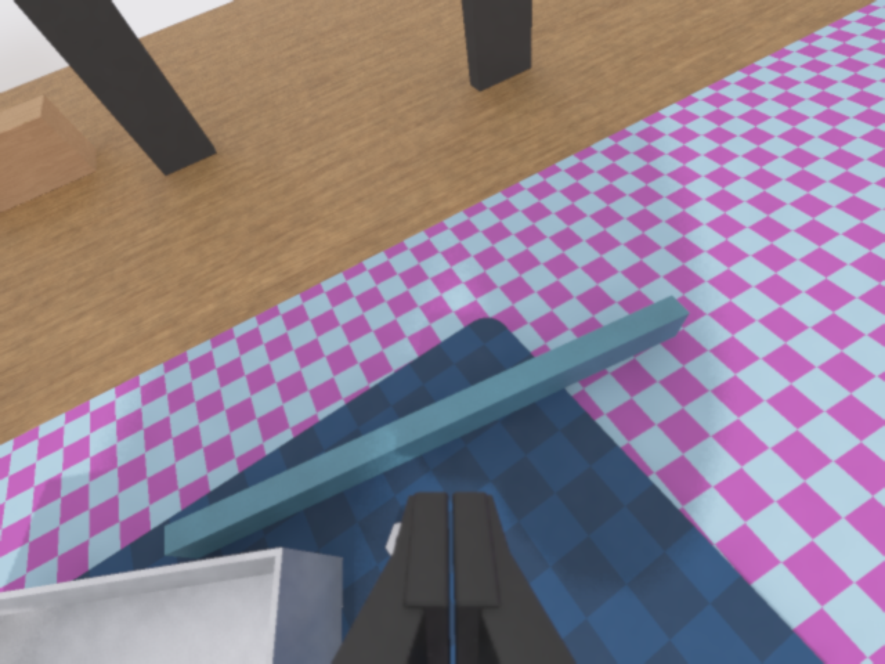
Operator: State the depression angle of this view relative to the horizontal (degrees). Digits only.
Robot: 56
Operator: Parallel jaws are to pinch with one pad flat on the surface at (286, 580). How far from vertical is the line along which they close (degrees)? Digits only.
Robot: 89
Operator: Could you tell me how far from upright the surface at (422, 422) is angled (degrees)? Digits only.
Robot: 90
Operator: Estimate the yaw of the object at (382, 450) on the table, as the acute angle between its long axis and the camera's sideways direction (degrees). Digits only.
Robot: 22
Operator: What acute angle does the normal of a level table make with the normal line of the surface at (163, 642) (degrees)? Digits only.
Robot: 0
